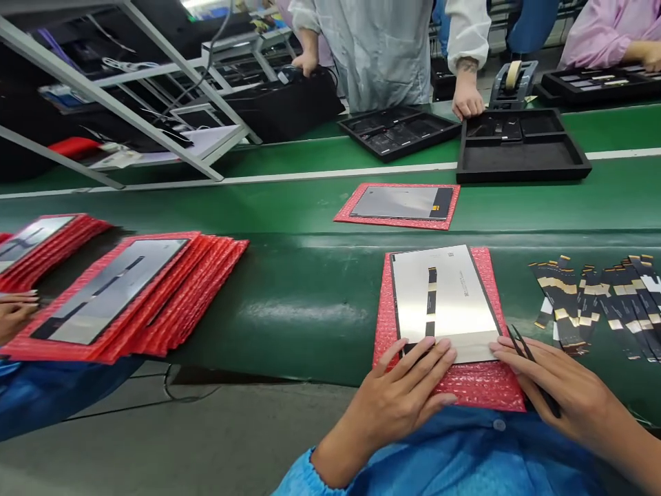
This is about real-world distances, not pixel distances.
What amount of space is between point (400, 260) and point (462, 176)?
34.8cm

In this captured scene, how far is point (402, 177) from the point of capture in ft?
1.809

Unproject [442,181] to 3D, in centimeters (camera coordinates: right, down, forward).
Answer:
(27.7, -22.9, 49.3)

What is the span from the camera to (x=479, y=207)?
1.291ft

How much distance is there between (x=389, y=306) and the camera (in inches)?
13.54

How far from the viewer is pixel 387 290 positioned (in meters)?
0.360

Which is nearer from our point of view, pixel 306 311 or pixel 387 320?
pixel 387 320

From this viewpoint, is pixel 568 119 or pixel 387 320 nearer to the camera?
pixel 387 320

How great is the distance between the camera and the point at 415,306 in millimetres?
321

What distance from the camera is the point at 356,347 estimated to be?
0.343m

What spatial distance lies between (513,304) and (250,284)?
20.05 inches

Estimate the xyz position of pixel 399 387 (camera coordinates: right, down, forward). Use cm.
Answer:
(7.9, 22.3, 24.9)

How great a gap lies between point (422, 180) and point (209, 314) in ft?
2.003

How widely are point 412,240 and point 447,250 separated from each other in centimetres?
8.0

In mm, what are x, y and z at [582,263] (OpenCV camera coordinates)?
(398, 35, 232)

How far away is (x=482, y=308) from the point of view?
27.0 centimetres

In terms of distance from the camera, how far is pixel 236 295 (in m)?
0.542

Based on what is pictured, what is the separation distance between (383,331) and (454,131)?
30.67 inches

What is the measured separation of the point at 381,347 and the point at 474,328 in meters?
0.142

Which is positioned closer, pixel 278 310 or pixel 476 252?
pixel 476 252

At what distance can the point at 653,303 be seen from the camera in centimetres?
16.2
